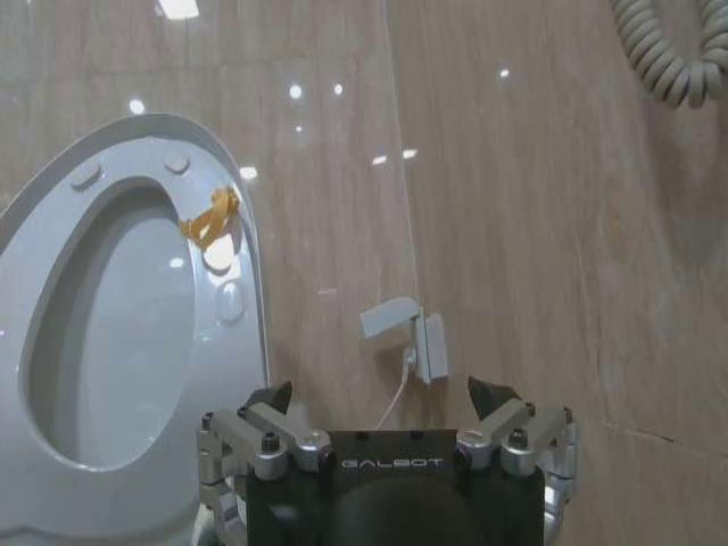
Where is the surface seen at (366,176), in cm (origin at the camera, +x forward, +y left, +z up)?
(85.4, 0.3, 17.4)

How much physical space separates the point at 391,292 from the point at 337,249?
0.466 feet

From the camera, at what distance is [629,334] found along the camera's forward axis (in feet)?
0.813

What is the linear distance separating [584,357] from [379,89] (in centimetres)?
71.9

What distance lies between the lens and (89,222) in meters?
0.521

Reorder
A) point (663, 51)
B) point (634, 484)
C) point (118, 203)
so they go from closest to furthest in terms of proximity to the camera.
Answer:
point (663, 51) → point (634, 484) → point (118, 203)

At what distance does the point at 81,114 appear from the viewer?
2.631ft

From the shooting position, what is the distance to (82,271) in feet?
1.692

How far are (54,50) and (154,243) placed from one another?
0.570 meters

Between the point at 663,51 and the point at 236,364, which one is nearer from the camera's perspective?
the point at 663,51

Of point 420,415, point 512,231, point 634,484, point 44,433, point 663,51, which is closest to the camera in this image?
point 663,51

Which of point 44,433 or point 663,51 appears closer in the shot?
point 663,51

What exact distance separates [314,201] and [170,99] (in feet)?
1.208

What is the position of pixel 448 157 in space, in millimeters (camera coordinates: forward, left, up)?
(553, -121, 135)

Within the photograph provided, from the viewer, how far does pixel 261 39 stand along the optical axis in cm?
86.7

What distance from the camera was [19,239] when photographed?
49.7cm

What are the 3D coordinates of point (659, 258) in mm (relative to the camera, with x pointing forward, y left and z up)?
(224, -178, 8)

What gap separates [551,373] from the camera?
33.5 centimetres

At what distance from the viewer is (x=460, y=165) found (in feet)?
1.682

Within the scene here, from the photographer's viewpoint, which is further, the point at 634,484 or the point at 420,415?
the point at 420,415

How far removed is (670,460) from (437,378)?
1.506 ft

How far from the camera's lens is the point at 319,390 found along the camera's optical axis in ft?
2.604

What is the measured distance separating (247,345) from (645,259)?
383 mm
